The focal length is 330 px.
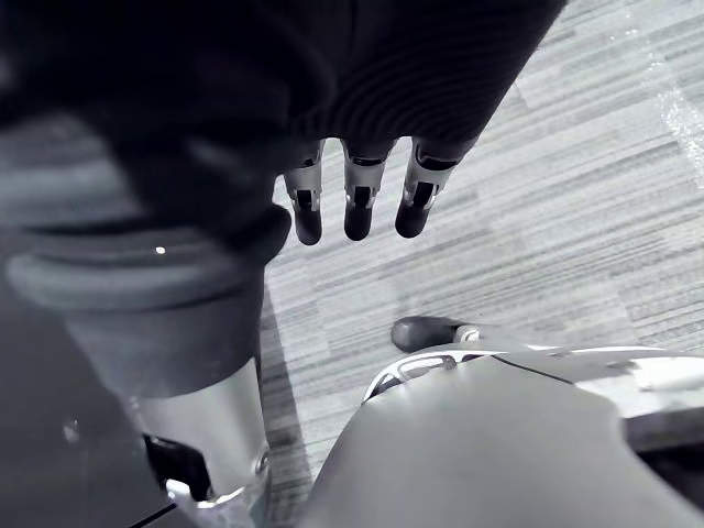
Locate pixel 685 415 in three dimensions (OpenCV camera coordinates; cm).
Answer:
(10.9, 4.3, 10.0)

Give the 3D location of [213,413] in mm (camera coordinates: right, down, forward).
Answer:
(-29, 31, 76)

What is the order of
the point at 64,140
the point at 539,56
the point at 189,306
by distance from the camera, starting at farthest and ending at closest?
the point at 539,56
the point at 189,306
the point at 64,140

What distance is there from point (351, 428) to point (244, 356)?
0.049m

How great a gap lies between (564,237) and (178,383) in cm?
60.4

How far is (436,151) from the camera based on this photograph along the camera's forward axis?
103 millimetres

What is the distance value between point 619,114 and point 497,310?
0.382 metres

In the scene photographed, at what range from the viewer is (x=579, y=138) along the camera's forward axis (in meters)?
0.542

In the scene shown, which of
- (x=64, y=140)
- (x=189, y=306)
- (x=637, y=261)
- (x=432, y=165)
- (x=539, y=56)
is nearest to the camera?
(x=64, y=140)

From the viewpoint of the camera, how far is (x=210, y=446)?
3.12 inches

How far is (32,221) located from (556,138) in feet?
2.268

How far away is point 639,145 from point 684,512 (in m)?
0.661

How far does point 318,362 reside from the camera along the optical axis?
1.948 ft

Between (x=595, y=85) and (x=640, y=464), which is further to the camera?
(x=595, y=85)

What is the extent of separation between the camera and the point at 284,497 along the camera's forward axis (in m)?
0.560

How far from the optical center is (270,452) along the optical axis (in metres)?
0.584

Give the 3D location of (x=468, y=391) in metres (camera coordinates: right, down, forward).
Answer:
(0.040, 0.035, 0.103)

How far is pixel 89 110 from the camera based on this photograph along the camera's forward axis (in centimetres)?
3.9

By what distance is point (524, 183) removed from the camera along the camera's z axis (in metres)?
0.554

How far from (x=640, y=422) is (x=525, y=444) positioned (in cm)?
5.0

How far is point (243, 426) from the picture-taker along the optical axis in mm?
84

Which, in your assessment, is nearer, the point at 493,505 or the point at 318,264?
the point at 493,505

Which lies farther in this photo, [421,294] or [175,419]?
[421,294]
